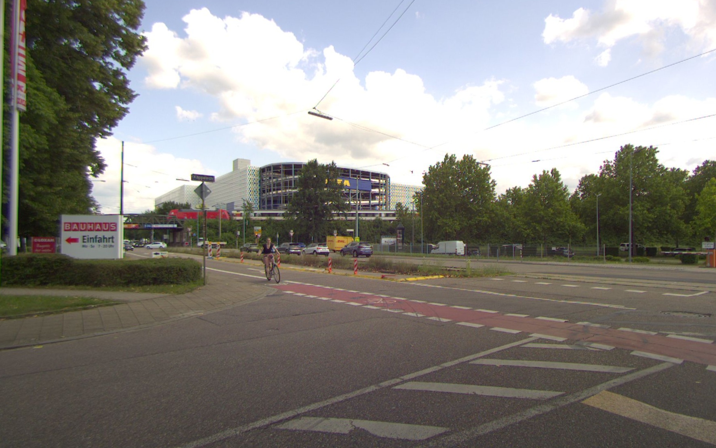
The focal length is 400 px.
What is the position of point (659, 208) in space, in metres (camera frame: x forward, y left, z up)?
(59.30, -45.28, 2.22)

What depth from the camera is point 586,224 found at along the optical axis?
65581 mm

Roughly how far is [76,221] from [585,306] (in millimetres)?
21135

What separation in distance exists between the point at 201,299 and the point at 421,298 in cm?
571

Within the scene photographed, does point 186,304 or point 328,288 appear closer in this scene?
point 186,304

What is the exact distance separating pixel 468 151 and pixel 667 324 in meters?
61.0

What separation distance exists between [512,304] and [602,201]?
68.3 m

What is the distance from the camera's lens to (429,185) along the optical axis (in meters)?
62.9

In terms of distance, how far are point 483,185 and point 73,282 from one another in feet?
200

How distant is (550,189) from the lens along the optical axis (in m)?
64.6

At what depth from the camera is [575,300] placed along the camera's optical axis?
959 centimetres

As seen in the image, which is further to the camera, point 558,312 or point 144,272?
point 144,272

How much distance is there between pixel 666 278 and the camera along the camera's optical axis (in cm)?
1517

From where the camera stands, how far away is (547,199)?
6391 centimetres

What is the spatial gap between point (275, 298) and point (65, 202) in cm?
1779

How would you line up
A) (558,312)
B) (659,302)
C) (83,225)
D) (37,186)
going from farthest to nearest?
(37,186) → (83,225) → (659,302) → (558,312)

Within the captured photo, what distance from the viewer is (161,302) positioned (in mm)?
9662

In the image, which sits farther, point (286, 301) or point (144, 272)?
point (144, 272)

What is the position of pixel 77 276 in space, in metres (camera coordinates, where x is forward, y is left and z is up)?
(12.37, 8.52, -1.53)

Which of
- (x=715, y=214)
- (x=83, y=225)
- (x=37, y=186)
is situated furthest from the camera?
(x=715, y=214)

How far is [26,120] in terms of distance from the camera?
18.1 metres

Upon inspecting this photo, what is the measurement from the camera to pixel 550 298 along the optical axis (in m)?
9.99

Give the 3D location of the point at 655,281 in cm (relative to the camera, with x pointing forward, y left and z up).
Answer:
(1409, -1066, -197)
